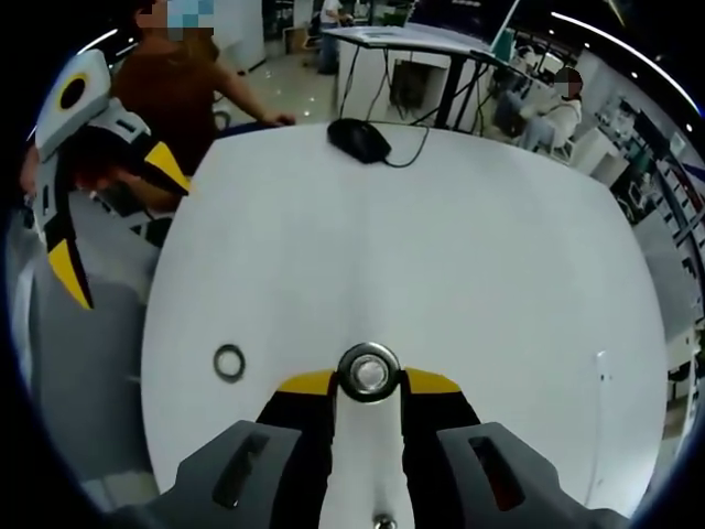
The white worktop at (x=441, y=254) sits 242 mm from the camera.
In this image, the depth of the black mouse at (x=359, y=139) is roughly 295 mm.
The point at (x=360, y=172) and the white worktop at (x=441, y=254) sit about 152 mm from each other.
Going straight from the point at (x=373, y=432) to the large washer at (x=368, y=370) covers 82 mm.
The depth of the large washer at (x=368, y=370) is 127 mm.
